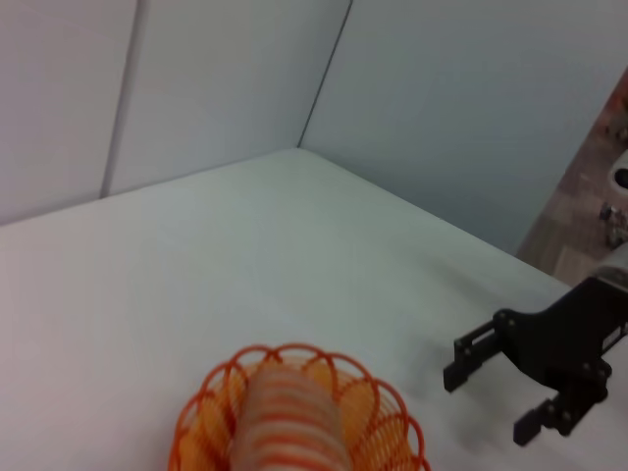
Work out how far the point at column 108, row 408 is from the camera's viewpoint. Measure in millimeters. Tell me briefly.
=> That's 344 millimetres.
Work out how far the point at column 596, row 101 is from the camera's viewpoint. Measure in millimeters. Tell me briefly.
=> That's 721 millimetres.
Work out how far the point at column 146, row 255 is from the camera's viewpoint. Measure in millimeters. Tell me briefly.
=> That's 493 millimetres.
